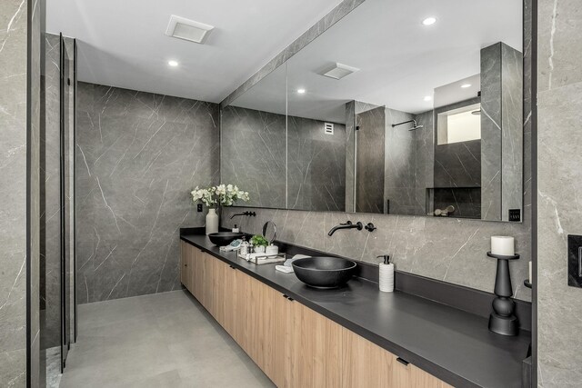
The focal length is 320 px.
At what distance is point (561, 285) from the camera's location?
0.76 m

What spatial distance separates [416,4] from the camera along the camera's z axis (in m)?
1.75

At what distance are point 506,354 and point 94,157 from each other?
432 cm

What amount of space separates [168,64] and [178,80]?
44cm

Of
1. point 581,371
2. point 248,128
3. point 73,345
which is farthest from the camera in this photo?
point 248,128

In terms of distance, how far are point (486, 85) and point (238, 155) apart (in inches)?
121

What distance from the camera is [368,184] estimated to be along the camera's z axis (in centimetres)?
211

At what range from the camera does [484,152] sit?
56.8 inches

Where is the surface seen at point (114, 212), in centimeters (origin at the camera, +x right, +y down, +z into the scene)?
(-223, 23, 402)

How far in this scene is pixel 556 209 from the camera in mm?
771

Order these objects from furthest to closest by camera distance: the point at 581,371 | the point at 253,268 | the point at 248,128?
the point at 248,128, the point at 253,268, the point at 581,371

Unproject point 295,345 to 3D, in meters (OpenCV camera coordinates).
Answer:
(0.02, 0.86, 1.81)

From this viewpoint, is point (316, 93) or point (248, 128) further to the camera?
point (248, 128)

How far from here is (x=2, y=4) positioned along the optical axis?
43.1 inches

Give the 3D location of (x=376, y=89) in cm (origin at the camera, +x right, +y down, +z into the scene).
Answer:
(55, -68, 206)

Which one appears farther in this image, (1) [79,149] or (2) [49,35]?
(1) [79,149]

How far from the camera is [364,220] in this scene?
7.05 ft

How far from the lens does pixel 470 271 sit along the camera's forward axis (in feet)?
4.96

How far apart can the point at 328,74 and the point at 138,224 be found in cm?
315

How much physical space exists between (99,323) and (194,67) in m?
2.86

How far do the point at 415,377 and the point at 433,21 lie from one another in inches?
66.0

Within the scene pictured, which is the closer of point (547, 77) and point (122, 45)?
point (547, 77)

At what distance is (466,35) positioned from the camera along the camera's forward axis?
1.51m
